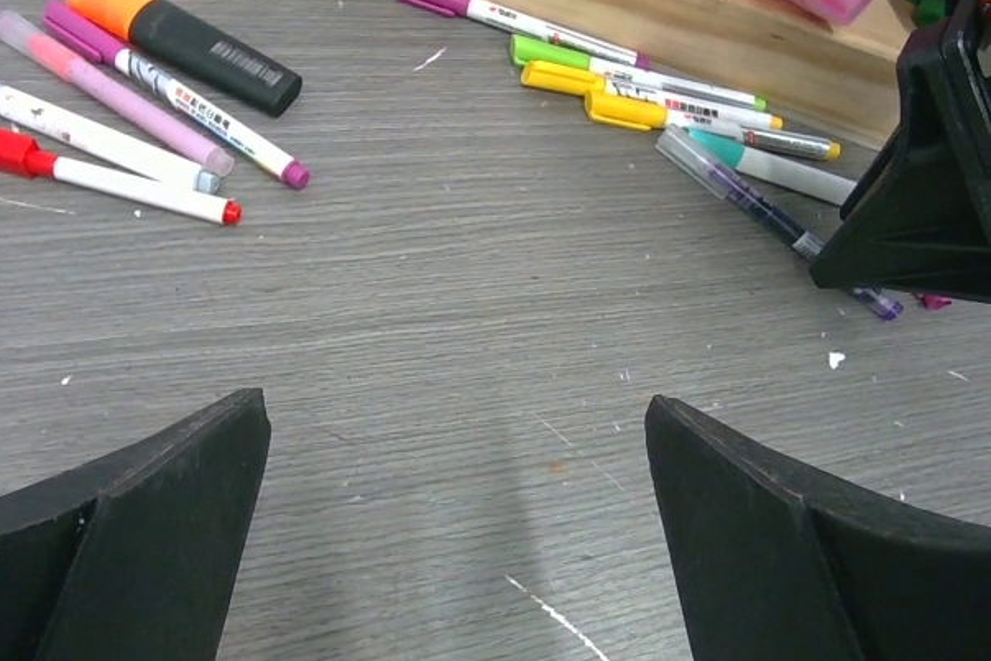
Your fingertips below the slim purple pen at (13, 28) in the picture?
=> Yes.
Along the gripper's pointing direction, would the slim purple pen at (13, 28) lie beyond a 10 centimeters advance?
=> Yes
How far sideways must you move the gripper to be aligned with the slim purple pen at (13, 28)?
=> The left/right displacement of the slim purple pen at (13, 28) relative to the tool tip is 19.1 centimeters left.
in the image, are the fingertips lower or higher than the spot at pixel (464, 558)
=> The fingertips are higher in the image.
